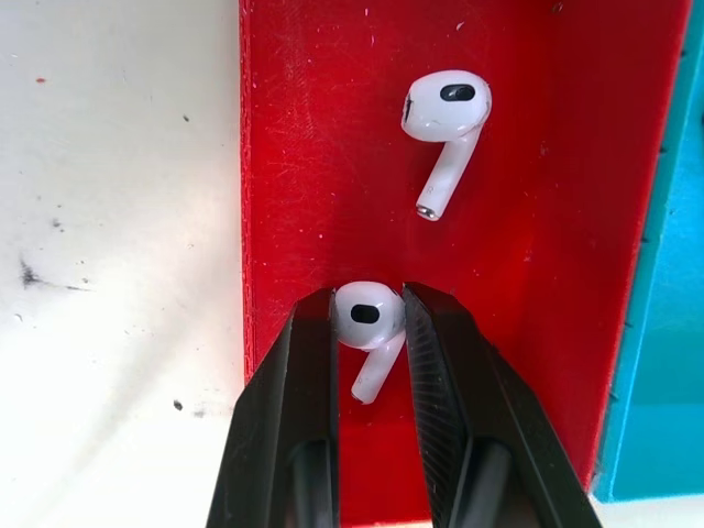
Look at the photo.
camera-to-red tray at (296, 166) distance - 10.3 cm
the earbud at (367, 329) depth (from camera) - 9.5 cm
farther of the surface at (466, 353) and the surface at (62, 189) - the surface at (62, 189)
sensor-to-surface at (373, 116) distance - 10.2 cm
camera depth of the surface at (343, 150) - 10.3 cm
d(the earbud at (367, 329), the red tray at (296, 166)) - 4.2 cm
